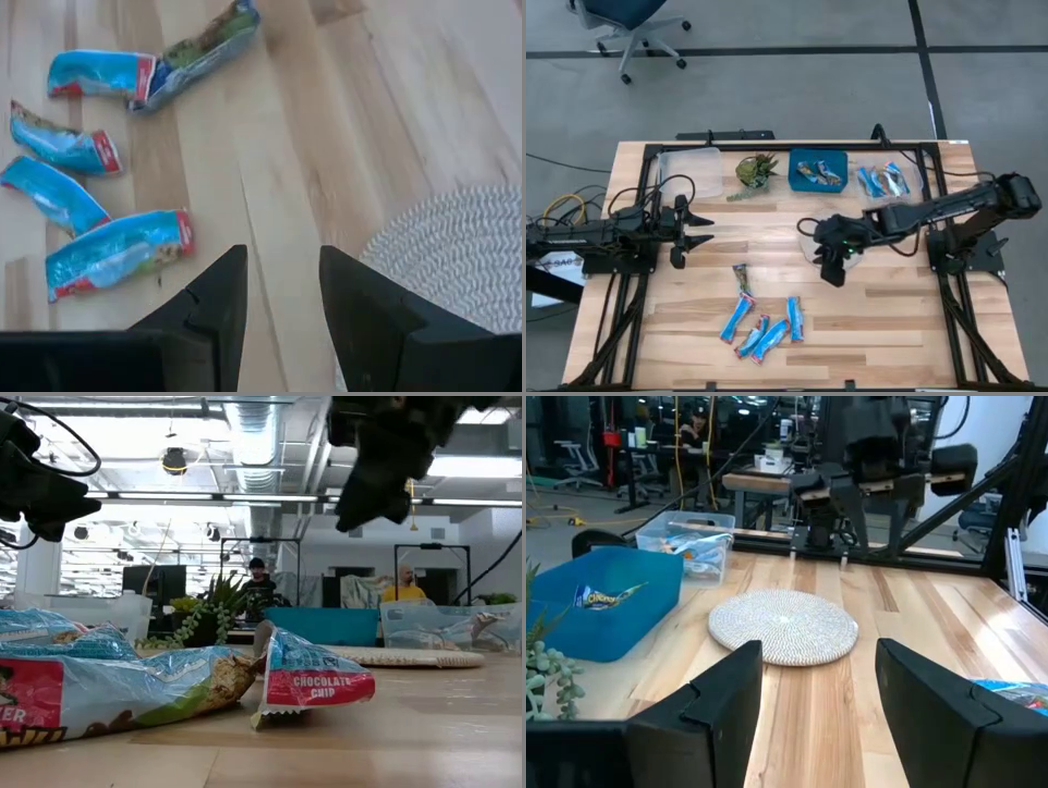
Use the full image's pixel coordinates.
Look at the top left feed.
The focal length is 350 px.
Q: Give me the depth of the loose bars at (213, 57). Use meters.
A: Somewhere near 0.279 meters.
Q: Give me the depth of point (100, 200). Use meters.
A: Somewhere near 0.286 meters.
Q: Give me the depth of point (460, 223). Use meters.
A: Somewhere near 0.211 meters.
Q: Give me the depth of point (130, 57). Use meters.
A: Somewhere near 0.273 meters.
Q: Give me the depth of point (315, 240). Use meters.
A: Somewhere near 0.235 meters.
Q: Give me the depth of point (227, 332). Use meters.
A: Somewhere near 0.068 meters.
